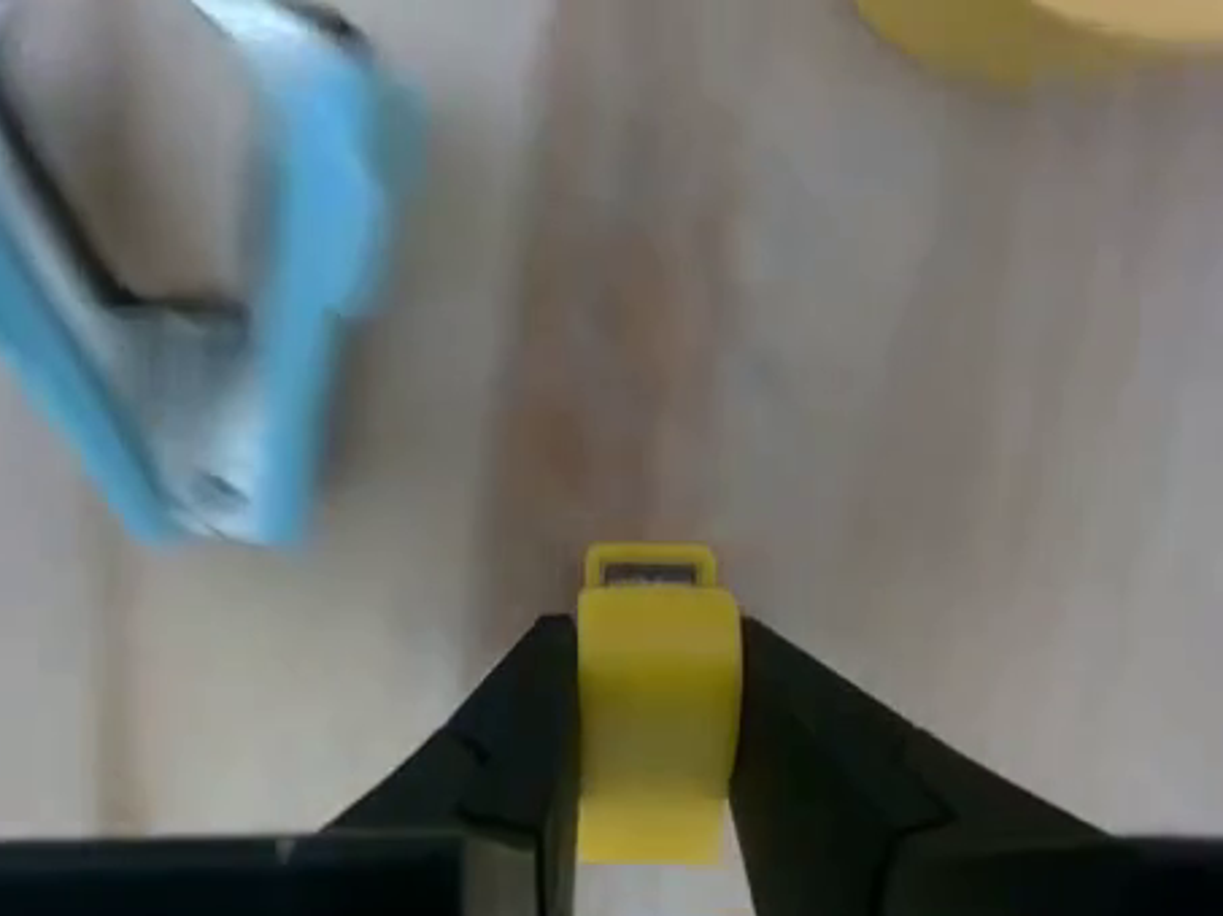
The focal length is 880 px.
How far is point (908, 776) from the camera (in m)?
0.07
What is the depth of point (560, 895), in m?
0.08
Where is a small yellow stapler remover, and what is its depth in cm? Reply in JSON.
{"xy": [657, 709], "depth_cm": 9.0}
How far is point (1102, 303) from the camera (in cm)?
10.2
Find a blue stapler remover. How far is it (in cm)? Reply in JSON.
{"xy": [155, 271], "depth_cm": 9.7}
